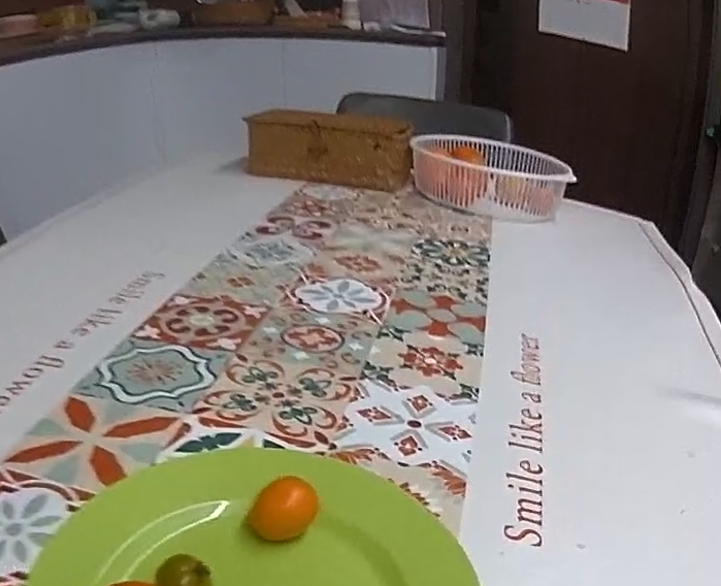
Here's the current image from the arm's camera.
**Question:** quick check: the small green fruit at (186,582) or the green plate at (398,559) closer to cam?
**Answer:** small green fruit

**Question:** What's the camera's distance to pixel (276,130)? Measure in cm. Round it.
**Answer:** 102

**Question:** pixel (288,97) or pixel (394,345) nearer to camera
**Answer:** pixel (394,345)

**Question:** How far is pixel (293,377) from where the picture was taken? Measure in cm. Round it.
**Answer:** 48

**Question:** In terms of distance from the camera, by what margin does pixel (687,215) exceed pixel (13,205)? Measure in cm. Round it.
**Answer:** 77

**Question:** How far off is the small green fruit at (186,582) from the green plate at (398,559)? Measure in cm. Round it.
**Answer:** 11

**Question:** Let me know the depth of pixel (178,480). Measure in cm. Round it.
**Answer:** 33

